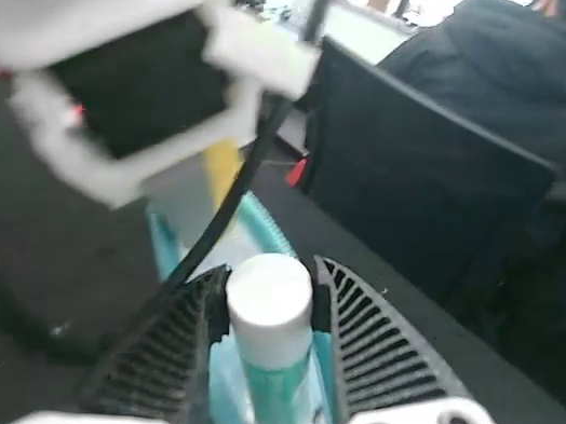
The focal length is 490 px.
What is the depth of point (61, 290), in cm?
32.2
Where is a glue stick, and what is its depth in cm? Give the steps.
Position in the image: (269, 287)
Opposite edges: (237, 343), (310, 343)
Size in pixels = 310 - 237 = 73 px
Real size ≈ 1.9 cm
Depth = focal length · real size / size in pixels = 490 · 1.9 / 73 = 12.8 cm
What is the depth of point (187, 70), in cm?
10.4
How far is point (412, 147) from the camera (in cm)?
72.2
